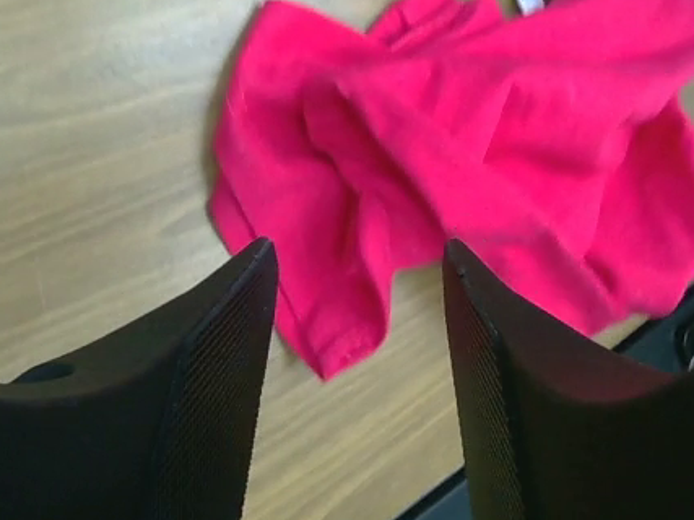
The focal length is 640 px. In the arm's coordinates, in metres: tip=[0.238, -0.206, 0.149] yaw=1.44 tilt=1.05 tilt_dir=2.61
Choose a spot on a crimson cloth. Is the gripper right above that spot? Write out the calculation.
Crimson cloth: at (532, 138)
Going straight down, the gripper lands at: (181, 230)
Gap right in the picture: about 0.141 m
Gap up in the picture: about 0.041 m
Picture right, in the arm's axes = (cos(yaw), sin(yaw)) = (cos(1.44), sin(1.44)) = (0.130, 0.991)
Picture up, in the arm's axes = (-sin(yaw), cos(yaw)) = (-0.991, 0.130)
Move = gap right * picture right + gap up * picture up = 0.141 * (0.130, 0.991) + 0.041 * (-0.991, 0.130) = (-0.022, 0.145) m
Goal = tip + move = (0.238, -0.206) + (-0.022, 0.145) = (0.216, -0.061) m
Distance to move = sqrt((-0.022)^2 + 0.145^2) = 0.147 m
Lined up (within 0.02 m)? 0.147 >= 0.02, so no
